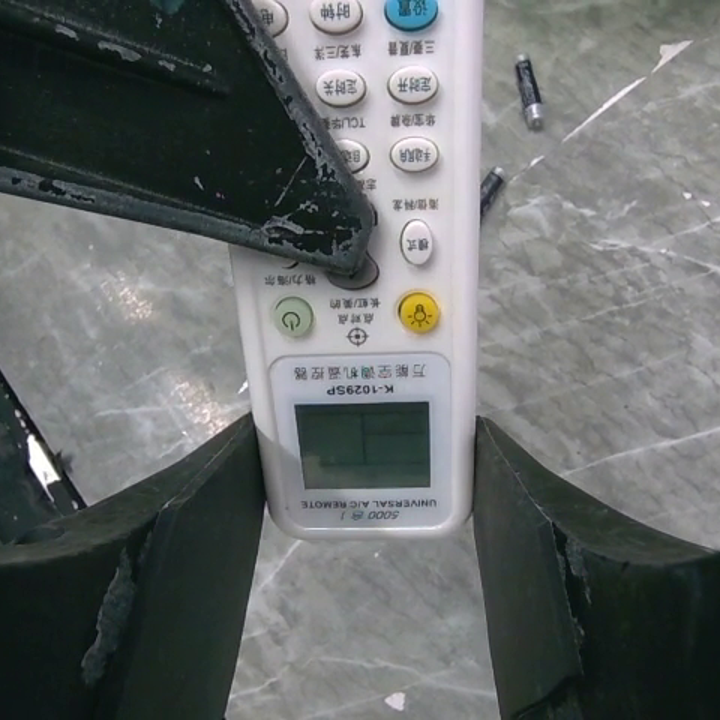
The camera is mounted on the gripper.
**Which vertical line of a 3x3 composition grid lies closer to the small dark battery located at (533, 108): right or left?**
right

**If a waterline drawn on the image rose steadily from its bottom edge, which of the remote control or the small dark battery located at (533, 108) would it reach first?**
the remote control

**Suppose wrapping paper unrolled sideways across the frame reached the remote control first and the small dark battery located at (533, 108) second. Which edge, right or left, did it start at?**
left

